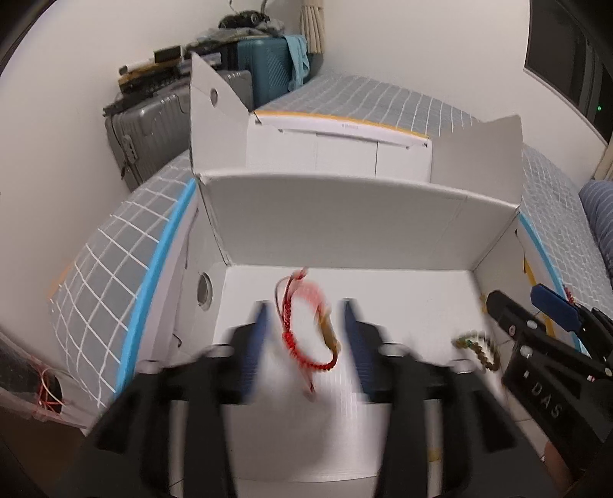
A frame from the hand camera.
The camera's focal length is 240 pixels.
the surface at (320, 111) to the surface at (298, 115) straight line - 35.3 centimeters.
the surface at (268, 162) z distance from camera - 37.1 centimeters.
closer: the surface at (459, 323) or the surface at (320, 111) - The surface at (459, 323).
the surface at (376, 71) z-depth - 83.0 centimeters.
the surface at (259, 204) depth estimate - 18.8 centimeters.
